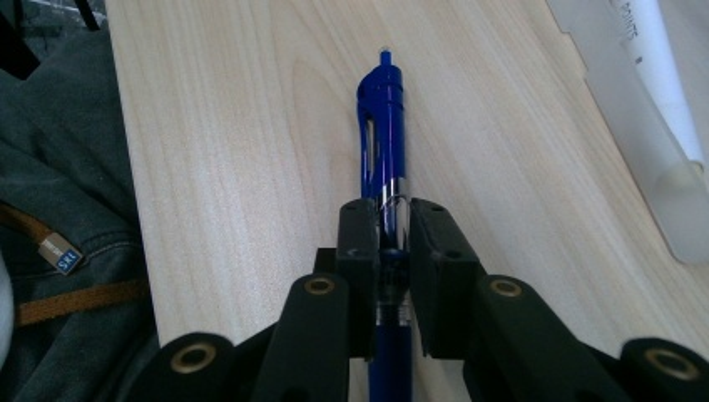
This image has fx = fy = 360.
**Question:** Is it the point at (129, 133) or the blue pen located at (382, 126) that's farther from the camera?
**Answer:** The point at (129, 133).

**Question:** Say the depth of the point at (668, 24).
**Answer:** 0.144m.

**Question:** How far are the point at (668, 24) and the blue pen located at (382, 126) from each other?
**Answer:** 0.135m.

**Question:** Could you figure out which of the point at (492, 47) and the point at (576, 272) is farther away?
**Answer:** The point at (492, 47).

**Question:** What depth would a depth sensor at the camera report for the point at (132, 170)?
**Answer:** 0.126m.

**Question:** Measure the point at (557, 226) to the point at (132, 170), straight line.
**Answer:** 0.144m.

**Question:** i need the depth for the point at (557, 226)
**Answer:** 0.116m.

